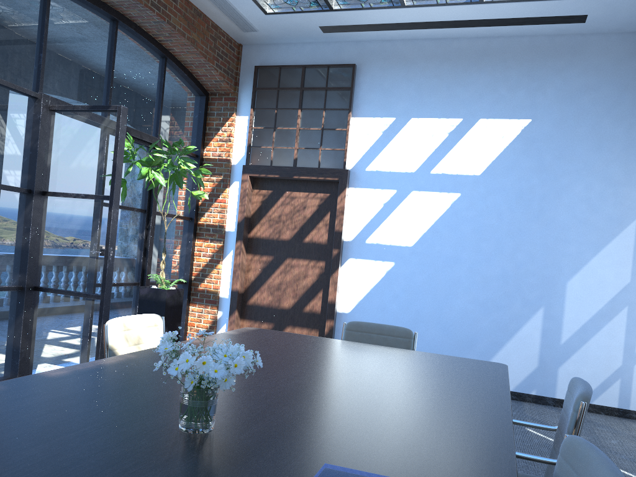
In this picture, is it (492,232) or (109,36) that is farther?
(492,232)

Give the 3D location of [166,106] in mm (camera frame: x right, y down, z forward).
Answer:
(-1794, -1818, 6500)

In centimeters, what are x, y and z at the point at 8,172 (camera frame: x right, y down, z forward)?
(-255, -72, 454)

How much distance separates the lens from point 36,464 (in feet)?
4.42

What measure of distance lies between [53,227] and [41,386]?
3.13 m

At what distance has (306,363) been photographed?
289 cm

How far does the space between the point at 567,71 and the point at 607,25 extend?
0.54 meters

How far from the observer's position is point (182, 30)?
591 centimetres

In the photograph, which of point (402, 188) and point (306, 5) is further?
point (402, 188)

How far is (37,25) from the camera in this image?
468cm

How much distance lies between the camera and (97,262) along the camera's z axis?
463 cm

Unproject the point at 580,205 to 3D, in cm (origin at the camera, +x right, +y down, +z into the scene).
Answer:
(279, -58, 586)

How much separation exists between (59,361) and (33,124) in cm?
205

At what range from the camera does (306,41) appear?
683 centimetres

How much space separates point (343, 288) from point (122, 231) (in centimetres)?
261

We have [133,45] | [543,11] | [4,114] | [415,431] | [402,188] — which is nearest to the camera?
[415,431]

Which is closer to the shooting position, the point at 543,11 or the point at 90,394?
the point at 90,394

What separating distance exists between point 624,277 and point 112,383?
17.6 ft

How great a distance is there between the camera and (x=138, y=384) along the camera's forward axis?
85.3 inches

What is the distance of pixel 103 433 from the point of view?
1.60 m

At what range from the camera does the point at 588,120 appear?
19.2 feet

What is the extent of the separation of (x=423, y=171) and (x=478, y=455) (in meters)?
5.00

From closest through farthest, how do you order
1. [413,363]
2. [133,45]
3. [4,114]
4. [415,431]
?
[415,431] < [413,363] < [4,114] < [133,45]
